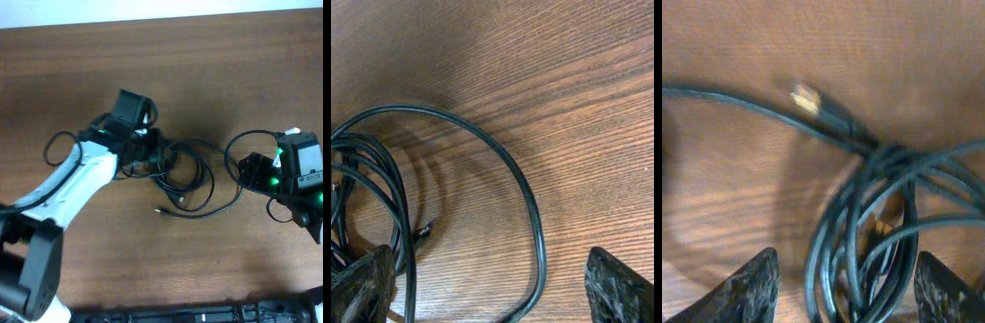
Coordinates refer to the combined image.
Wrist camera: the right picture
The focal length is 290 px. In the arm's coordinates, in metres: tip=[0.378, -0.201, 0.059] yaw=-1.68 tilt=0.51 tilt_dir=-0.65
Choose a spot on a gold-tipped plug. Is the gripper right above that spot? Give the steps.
Gold-tipped plug: at (806, 97)
Spot straight below the gripper: (817, 220)
Error right in the image ≈ -0.005 m
Error up in the image ≈ 0.068 m
Image right, in the arm's axes = (cos(yaw), sin(yaw)) = (cos(-1.68), sin(-1.68)) = (-0.109, -0.994)
Image up, in the arm's axes = (-sin(yaw), cos(yaw)) = (0.994, -0.109)
Move = error right × image right + error up × image up = -0.005 × (-0.109, -0.994) + 0.068 × (0.994, -0.109) = (0.068, -0.002) m
Target = tip + move = (0.378, -0.201) + (0.068, -0.002) = (0.446, -0.203) m
Length of the move = √(0.068² + (-0.002)²) = 0.068 m
Lined up (within 0.02 m)? 0.068 ≥ 0.02, so no
